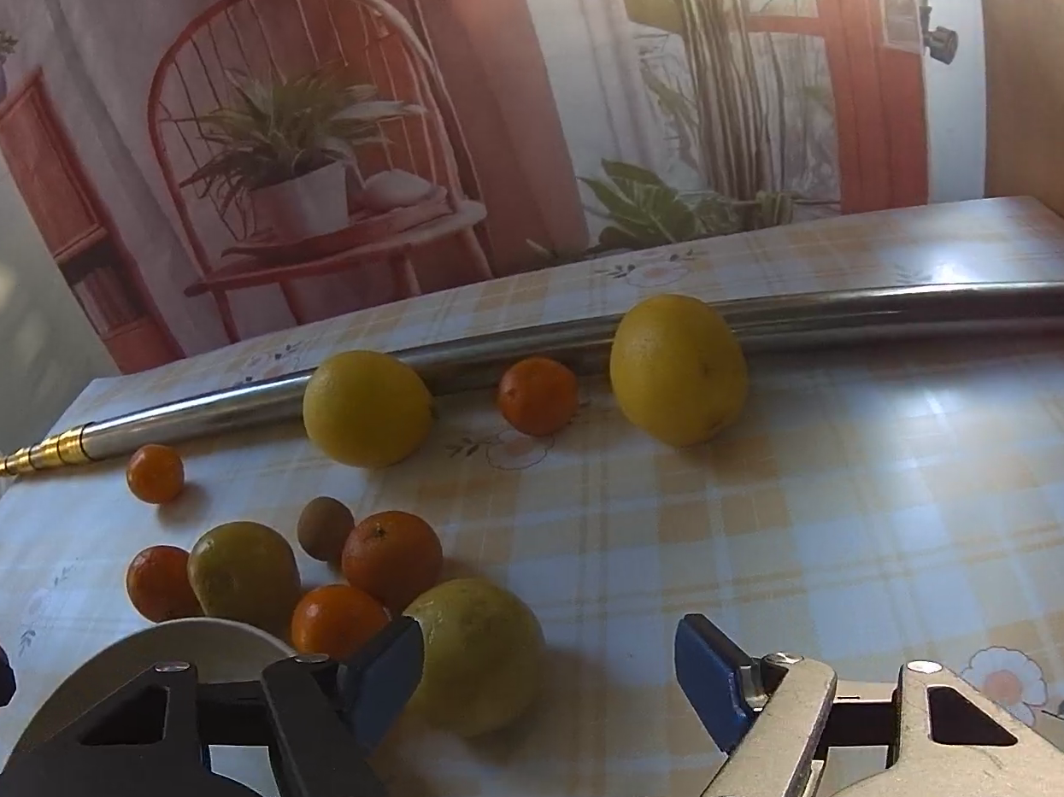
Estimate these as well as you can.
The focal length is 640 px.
(1) If x increases rightward in the image, is the image x of the green fruit located at (242, 568) minus the image x of the small orange located at (536, 399) positive or negative?
A. negative
B. positive
Solution: A. negative
(2) If the image is revealed gradually from the bottom up, which of the green fruit located at (242, 568) or the small orange located at (536, 399) appears first?
A. the green fruit
B. the small orange
Solution: A. the green fruit
(3) Which way should I push the yellow-green fruit located at (678, 372) to get it closer to the green fruit located at (242, 568): left or right, from the camera's view?
A. left
B. right
Solution: A. left
